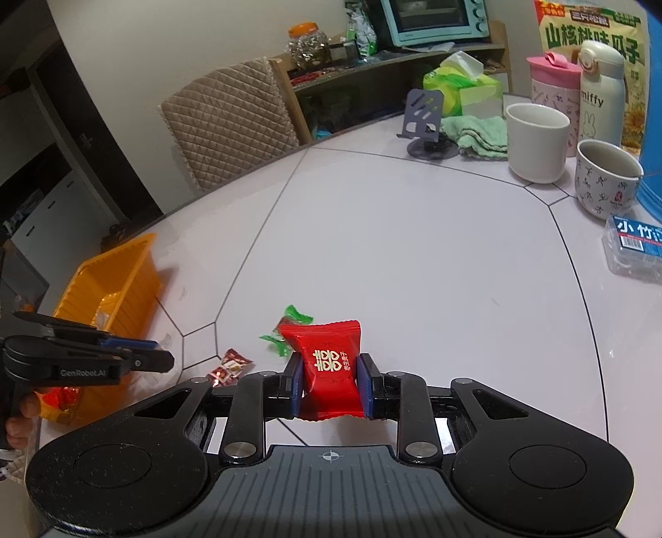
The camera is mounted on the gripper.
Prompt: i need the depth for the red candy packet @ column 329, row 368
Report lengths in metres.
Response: About 0.133 m from the camera.

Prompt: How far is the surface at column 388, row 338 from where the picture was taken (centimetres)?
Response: Around 24.8 cm.

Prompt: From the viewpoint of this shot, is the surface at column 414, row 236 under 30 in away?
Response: Yes.

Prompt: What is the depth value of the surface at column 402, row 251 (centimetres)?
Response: About 30.6 cm.

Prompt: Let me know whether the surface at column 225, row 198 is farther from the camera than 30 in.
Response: No.

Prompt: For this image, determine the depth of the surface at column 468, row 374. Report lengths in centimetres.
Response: I'd say 20.7 cm.

